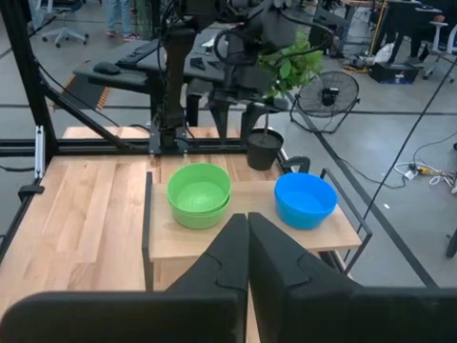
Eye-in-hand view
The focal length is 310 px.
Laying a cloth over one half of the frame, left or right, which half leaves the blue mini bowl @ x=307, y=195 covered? right
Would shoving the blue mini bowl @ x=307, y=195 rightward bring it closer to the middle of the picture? no
